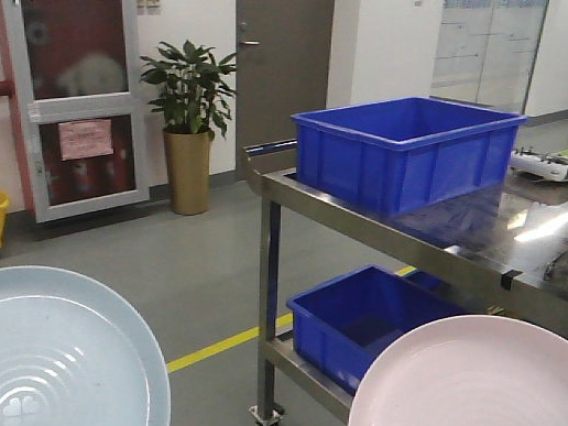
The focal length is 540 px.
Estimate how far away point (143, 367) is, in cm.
35.9
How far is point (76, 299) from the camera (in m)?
0.368
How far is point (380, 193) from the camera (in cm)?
120.7
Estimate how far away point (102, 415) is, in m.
0.347
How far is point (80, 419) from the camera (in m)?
0.344
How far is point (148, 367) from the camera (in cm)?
35.9
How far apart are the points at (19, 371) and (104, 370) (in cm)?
5.3
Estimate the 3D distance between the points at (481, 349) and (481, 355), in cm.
0.4
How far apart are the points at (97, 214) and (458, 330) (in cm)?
311.1
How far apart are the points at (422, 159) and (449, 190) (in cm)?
14.7
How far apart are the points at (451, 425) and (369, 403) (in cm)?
5.6
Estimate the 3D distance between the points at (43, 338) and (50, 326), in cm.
0.9
